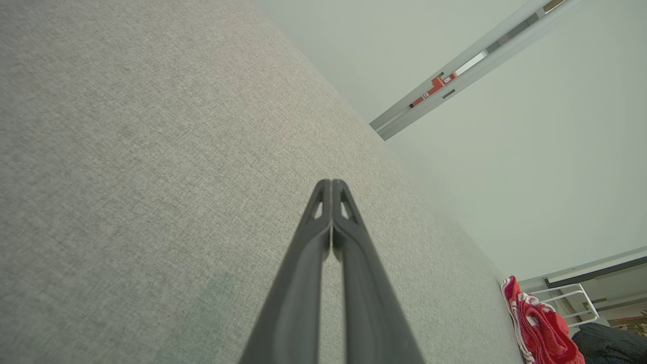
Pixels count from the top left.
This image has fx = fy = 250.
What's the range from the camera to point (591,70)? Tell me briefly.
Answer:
Roughly 56.2 centimeters from the viewpoint.
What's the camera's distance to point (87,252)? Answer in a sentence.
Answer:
It's roughly 11.5 centimeters from the lens.
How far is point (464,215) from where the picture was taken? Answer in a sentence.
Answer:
Point (464,215) sits about 89.6 centimeters away.
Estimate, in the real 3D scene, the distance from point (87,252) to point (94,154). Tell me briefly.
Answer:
roughly 5.4 centimeters
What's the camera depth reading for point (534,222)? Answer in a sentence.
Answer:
I'd estimate 85.5 centimeters.
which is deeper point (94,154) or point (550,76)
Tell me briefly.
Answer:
Point (550,76).
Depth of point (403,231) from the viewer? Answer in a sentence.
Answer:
I'd say 31.3 centimeters.
